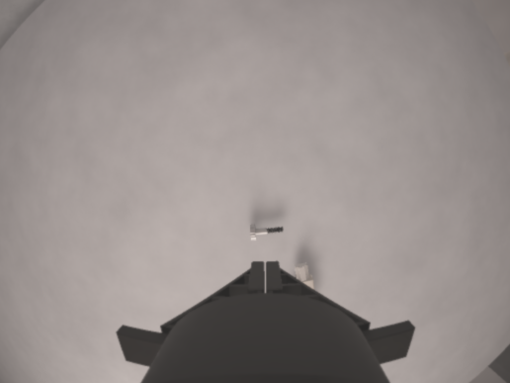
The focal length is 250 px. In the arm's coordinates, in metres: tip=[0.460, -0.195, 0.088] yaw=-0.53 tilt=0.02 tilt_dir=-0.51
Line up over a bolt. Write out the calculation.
Bolt: pixel (263, 231)
Going straight down, the gripper lands at: (263, 232)
Gap right in the picture ≈ -0.001 m
Gap up in the picture ≈ 0.001 m
Picture right, in the arm's axes = (cos(yaw), sin(yaw)) = (cos(-0.53), sin(-0.53)) = (0.863, -0.506)
Picture up, in the arm's axes = (-sin(yaw), cos(yaw)) = (0.506, 0.863)
Move = gap right × picture right + gap up × picture up = -0.001 × (0.863, -0.506) + 0.001 × (0.506, 0.863) = (0.000, 0.001) m
Goal = tip + move = (0.460, -0.195) + (0.000, 0.001) = (0.460, -0.194) m
Length of the move = √(0.000² + 0.001²) = 0.001 m
Lined up before moving (within 0.02 m)? 0.001 < 0.02, so yes
